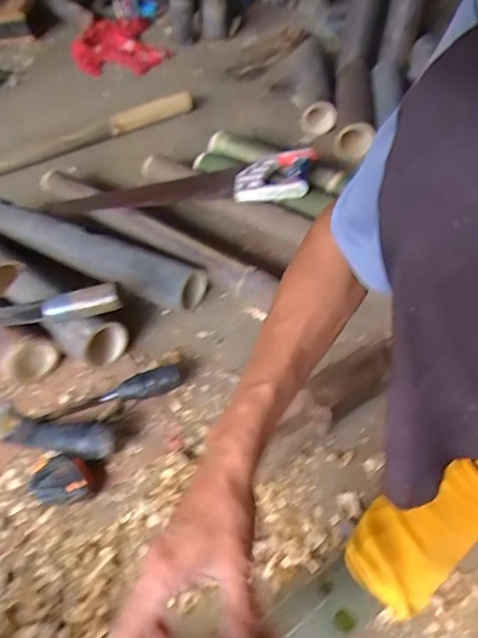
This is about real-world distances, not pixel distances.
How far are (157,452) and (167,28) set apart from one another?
1276 millimetres

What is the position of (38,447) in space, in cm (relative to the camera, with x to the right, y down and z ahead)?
(-26.6, 17.0, 63.4)

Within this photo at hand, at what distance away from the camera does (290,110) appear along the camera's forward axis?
109.0 centimetres

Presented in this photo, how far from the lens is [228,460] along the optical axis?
1.036ft

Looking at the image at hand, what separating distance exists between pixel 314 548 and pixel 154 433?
0.806 ft

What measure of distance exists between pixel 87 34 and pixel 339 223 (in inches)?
51.60

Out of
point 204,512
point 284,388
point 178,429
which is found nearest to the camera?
point 204,512

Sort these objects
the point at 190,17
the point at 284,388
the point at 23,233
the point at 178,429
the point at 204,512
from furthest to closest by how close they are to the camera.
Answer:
the point at 190,17
the point at 23,233
the point at 178,429
the point at 284,388
the point at 204,512

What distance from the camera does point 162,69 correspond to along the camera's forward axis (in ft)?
4.074

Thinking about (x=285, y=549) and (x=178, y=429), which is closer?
(x=285, y=549)

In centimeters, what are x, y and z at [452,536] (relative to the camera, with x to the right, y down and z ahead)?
(19.2, 19.5, 42.8)

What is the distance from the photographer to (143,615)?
0.286 metres

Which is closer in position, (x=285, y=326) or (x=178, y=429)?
(x=285, y=326)

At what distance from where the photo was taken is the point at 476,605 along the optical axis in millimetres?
484

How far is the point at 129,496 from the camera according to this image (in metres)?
0.590

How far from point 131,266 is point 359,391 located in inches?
15.10

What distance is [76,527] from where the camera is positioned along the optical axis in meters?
0.571

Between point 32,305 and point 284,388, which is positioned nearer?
point 284,388

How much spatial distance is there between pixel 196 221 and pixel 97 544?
0.534m

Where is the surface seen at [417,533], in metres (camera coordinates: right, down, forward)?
(0.162, 0.195, 0.434)

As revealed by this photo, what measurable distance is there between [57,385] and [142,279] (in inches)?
7.88

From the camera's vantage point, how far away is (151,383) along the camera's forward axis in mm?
653

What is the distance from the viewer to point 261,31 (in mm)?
1296
